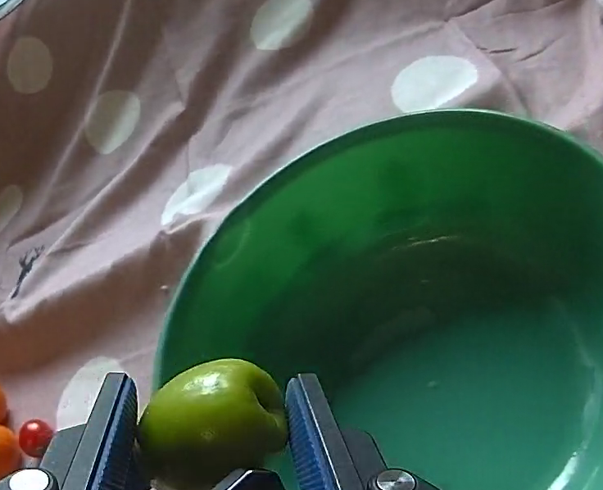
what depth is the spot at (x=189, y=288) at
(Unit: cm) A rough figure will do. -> 22 centimeters
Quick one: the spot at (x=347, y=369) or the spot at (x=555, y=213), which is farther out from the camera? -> The spot at (x=347, y=369)
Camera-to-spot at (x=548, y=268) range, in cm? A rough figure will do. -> 23 centimeters
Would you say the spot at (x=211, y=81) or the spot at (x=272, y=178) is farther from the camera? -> The spot at (x=211, y=81)
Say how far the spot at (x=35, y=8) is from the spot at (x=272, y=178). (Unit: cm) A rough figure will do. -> 47 centimeters
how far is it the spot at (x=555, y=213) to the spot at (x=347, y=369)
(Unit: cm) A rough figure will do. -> 13 centimeters
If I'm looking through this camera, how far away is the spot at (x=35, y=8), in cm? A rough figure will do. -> 50 centimeters
